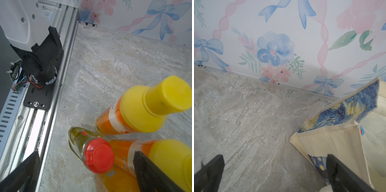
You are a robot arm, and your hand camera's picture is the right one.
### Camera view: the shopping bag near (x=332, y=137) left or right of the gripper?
The shopping bag near (x=332, y=137)? right.

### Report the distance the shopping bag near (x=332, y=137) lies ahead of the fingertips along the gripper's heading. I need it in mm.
Something like 103mm.

